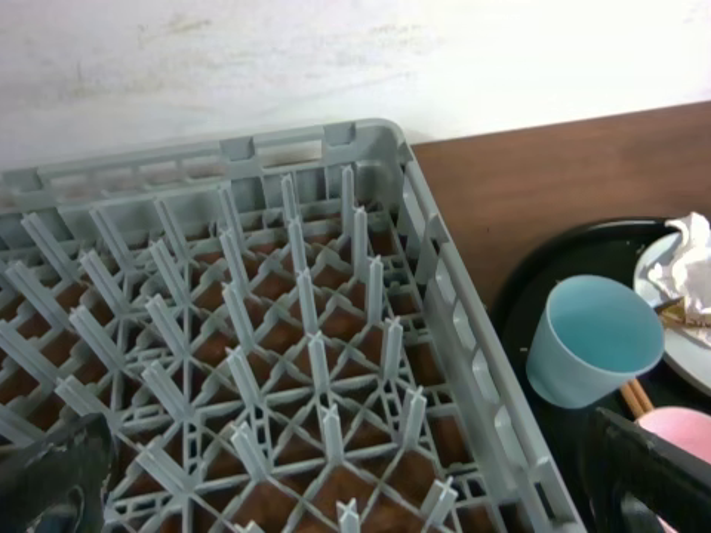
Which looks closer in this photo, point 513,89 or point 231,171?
point 231,171

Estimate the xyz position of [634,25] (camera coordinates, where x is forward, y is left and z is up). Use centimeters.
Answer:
(53.5, -31.1, 26.8)

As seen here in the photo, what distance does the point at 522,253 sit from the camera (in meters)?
0.479

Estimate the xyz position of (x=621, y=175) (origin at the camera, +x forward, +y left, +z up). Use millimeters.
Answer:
(555, -306, 105)

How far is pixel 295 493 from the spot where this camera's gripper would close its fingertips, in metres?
0.255

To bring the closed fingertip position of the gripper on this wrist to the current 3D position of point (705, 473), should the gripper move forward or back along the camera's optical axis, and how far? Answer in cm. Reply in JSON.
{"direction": "back", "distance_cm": 2.8}

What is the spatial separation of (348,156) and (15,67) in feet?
1.032

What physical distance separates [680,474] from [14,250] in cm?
55.0

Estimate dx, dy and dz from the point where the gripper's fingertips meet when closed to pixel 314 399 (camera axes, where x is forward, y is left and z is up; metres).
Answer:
(0.269, 0.029, -0.067)

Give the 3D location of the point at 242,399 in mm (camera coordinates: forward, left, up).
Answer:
(370, 88, -102)

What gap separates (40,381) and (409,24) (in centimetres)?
46.0

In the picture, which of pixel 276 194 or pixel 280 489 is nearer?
pixel 280 489

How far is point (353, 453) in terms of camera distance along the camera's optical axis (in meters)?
0.339

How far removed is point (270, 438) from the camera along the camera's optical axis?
1.152 feet

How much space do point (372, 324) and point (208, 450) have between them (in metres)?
0.161

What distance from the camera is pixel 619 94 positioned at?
0.604m

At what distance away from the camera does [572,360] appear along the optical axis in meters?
0.313

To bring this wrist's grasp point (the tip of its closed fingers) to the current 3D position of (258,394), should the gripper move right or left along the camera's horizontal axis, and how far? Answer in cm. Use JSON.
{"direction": "left", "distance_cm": 7.1}

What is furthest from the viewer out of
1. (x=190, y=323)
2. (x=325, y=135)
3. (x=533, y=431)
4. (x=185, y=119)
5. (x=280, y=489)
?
(x=185, y=119)

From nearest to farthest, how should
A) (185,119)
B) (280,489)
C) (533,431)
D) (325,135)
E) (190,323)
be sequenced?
(533,431) → (280,489) → (190,323) → (325,135) → (185,119)

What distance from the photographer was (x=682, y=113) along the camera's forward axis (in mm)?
633

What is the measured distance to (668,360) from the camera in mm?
384

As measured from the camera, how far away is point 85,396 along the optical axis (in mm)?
311

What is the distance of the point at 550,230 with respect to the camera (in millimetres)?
500

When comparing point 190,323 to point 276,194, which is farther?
point 276,194

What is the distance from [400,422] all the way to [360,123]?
274 millimetres

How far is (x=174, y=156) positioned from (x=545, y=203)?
384mm
